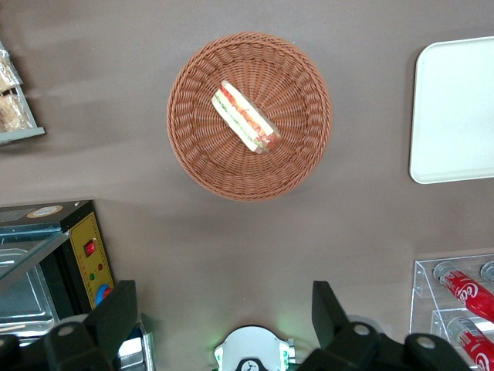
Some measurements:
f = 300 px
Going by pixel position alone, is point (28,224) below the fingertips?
No.

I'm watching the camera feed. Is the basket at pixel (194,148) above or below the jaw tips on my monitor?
In the image, the basket at pixel (194,148) is above the jaw tips.

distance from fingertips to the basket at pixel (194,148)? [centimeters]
Around 45.0 cm, I'd say.

